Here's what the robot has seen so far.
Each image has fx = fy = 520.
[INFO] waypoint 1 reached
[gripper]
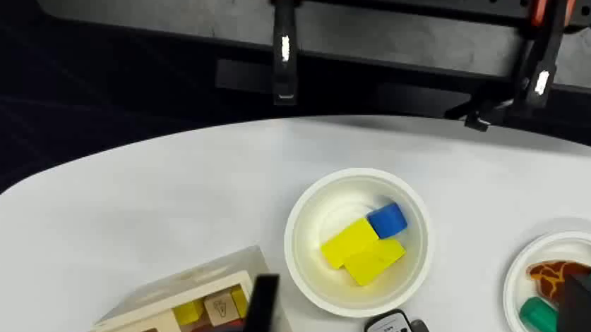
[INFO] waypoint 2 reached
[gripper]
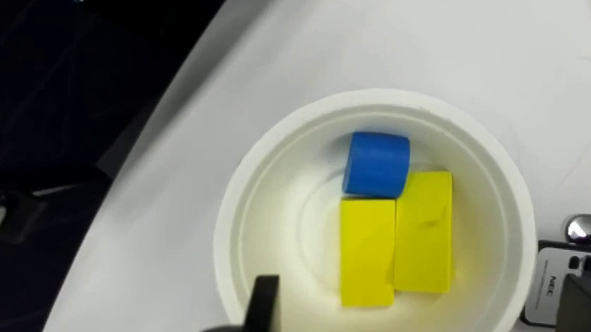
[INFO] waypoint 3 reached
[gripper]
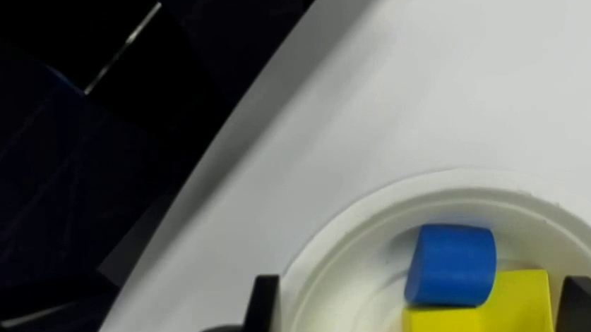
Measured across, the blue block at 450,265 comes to three centimetres.
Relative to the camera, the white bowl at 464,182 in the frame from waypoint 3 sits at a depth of eighteen centimetres.
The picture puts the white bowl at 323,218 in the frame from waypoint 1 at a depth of fifty-eight centimetres.
